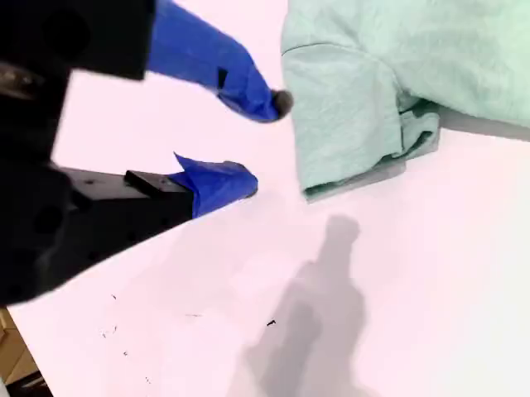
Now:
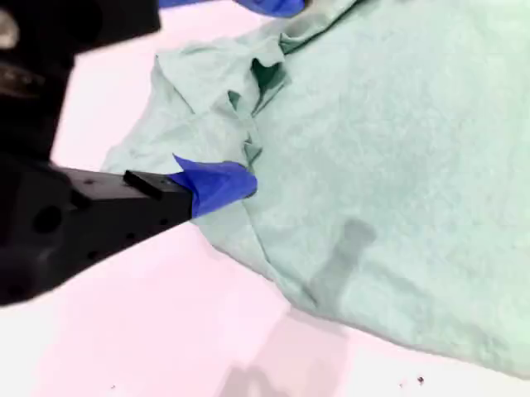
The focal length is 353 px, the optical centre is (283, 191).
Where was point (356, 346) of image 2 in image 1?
out of view
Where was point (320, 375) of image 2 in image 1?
out of view
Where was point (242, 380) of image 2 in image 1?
out of view
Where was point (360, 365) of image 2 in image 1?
out of view
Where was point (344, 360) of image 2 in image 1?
out of view
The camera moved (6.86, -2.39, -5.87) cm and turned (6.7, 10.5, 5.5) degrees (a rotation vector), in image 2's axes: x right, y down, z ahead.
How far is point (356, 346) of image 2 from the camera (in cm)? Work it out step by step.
In image 1: out of view, so can't triangulate
Depth ≈ 13.4 cm
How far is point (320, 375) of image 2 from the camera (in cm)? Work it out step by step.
In image 1: out of view, so can't triangulate
Depth ≈ 13.8 cm
